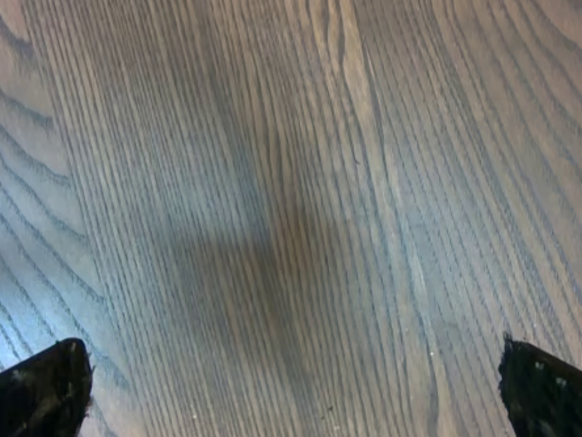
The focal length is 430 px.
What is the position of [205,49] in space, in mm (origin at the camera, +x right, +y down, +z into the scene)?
(-44, -87, 218)

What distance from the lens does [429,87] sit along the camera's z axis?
22.5 cm

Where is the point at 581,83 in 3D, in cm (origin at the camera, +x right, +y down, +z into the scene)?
(16.0, -7.4, 22.8)

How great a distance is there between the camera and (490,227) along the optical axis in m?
0.231

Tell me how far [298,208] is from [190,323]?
83mm

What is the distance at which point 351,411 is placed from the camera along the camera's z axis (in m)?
0.234

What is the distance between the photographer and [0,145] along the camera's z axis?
218mm

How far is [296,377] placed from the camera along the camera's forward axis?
231 millimetres

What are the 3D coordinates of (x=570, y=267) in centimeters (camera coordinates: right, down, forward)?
(15.7, 2.7, 23.4)

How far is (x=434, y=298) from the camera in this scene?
23.2 centimetres

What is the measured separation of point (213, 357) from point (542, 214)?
0.196 meters

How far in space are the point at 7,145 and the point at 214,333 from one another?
144 mm

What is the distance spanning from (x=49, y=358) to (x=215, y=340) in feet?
0.494

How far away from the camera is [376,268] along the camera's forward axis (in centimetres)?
23.0

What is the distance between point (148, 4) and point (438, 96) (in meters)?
0.158

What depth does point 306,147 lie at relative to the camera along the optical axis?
0.224 meters

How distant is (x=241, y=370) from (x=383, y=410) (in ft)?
0.267

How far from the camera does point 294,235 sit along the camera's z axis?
8.91 inches
